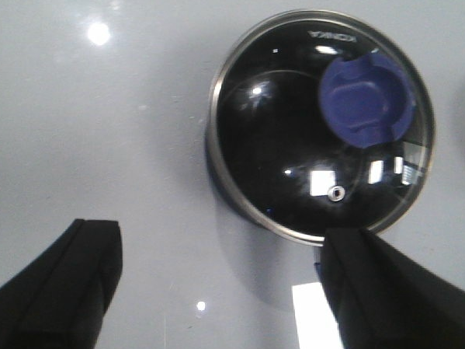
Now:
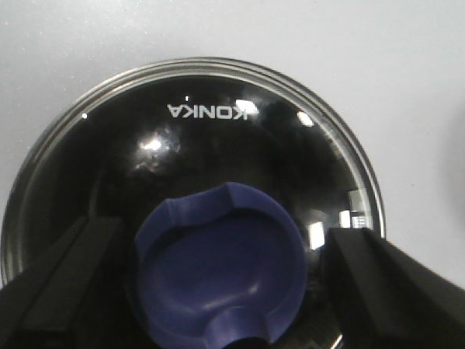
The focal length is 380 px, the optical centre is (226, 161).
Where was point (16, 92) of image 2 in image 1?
[151, 58]
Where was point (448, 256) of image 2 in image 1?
[459, 183]
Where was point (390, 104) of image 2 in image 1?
hidden
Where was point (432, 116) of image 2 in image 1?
[437, 85]
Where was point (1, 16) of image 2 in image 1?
[141, 7]
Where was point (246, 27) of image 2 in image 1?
hidden
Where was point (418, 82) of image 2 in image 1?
[425, 61]
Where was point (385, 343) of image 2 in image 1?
on the gripper
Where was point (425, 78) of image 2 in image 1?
[429, 59]
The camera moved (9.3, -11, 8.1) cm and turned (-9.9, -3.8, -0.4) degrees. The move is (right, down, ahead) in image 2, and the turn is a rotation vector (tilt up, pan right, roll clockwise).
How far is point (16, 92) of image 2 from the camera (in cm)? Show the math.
Match in image 1: (151, 58)
Lens distortion: small
Corrected for the turn = (151, 58) rotated by (9.9, 3.8, 0.4) degrees = (174, -16)
Parallax in x = 174 - 16 = 158 px
Pixels from centre = 174 - 226 = -52 px
Depth = (focal length * move right - pixels from centre * move ahead) / parallax = (380 * 9.3 - (-52) * 8.1) / 158 = (3534 - (-421.2)) / 158 = 3955.2 / 158 = 25.0 cm
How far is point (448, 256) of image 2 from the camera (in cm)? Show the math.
Match in image 1: (459, 183)
Lens distortion: small
Corrected for the turn = (459, 183) rotated by (9.9, 3.8, 0.4) degrees = (497, 118)
Parallax in y = 118 - 256 = -138 px
Pixels from centre = 118 - 161 = -43 px
Depth = (focal length * move down - pixels from centre * move ahead) / parallax = (380 * (-11) - (-43) * 8.1) / (-138) = (-4180 - (-348.3)) / (-138) = -3831.7 / (-138) = 27.8 cm
